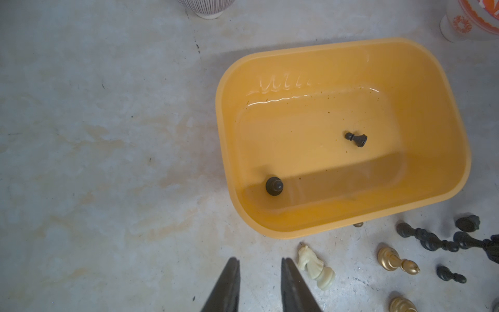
Based on this wrist cam shot, is the pawn @ [444, 273] left of where the TCP is now?
A) Yes B) No
B
Please report the up or down distance, in the wrist camera image, between the gripper's pointing line and the pawn @ [444, 273].
A) up by 4.7 in B) down by 4.7 in
B
